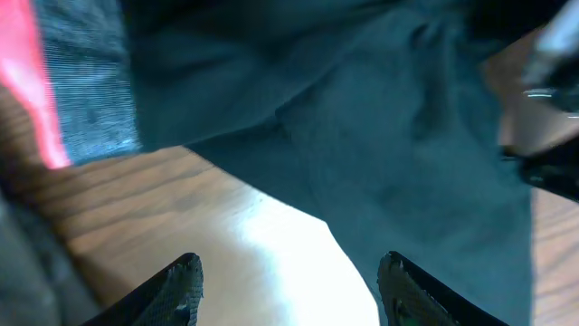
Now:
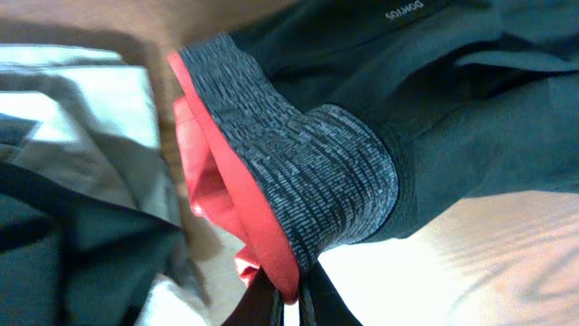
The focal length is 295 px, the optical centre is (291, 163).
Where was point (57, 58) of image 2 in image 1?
out of view
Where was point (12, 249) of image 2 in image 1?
out of view
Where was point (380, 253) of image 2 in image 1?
[347, 280]
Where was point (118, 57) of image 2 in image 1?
out of view
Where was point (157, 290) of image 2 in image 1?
out of view
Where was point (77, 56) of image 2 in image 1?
out of view
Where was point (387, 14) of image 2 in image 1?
out of view
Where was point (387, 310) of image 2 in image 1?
out of view
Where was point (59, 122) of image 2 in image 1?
out of view
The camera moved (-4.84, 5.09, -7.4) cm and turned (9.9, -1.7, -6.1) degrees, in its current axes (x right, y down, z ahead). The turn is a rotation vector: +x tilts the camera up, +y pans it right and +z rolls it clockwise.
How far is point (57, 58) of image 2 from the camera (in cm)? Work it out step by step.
Same point in image 1: out of view, so can't triangulate
Depth by eye ~ 21.0 cm
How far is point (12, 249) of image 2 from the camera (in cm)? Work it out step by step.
Same point in image 1: out of view, so can't triangulate
Depth by eye ~ 14.1 cm
